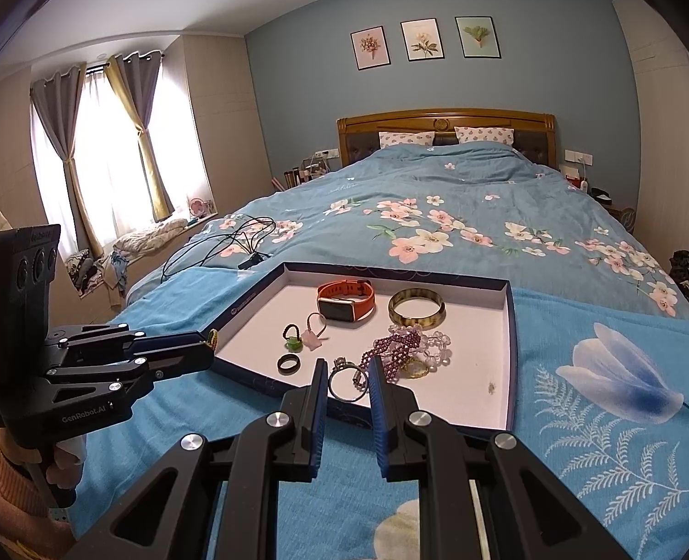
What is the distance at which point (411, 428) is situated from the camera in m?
0.072

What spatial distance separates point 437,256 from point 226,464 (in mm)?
527

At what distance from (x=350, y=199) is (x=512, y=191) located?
70.0 centimetres

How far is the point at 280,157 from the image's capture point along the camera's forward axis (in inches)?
108.47

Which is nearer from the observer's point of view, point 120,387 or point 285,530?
point 120,387

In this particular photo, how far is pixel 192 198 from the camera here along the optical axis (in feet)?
7.846

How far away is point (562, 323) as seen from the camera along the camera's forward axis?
230 mm

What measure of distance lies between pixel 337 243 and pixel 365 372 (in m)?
0.422

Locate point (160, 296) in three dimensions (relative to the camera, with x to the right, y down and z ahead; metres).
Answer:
(-0.349, 0.025, 0.450)

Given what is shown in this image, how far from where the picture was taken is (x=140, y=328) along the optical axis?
351 millimetres

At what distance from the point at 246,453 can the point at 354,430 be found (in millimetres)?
148

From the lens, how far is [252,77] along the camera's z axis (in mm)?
2350

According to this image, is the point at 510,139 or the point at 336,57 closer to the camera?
the point at 510,139

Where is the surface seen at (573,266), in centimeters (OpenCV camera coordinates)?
(50.4, -4.0, 46.9)

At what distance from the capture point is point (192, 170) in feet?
7.350

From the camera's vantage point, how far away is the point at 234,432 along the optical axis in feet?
0.644

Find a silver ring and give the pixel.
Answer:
[345,383]

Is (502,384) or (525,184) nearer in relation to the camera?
(502,384)
